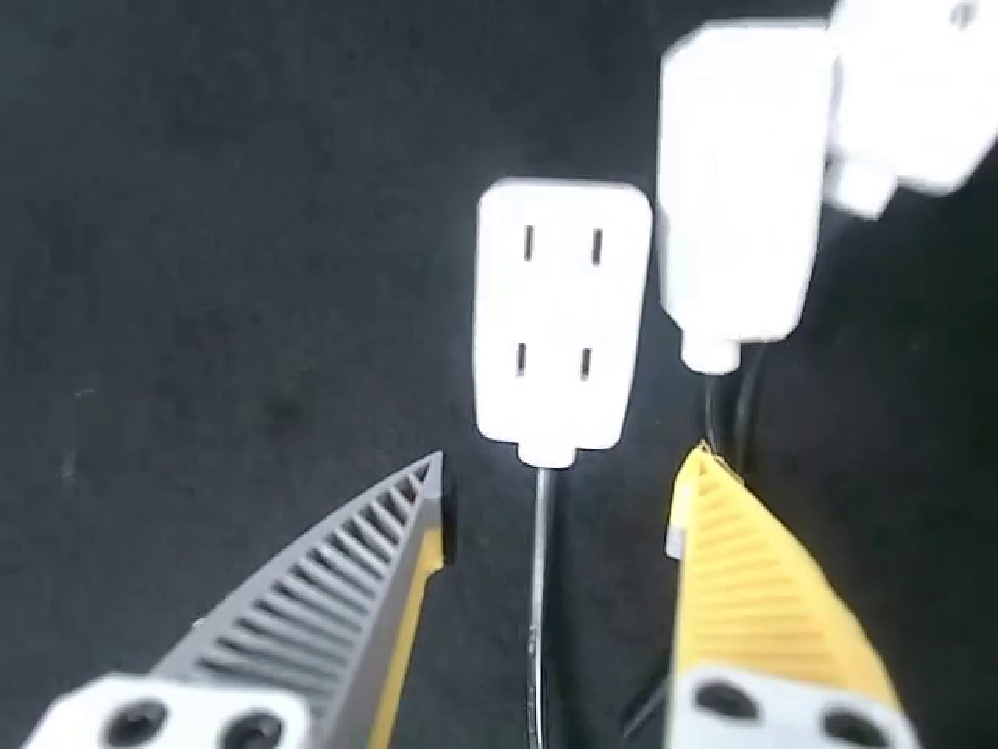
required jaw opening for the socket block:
0.028 m
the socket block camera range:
0.122 m
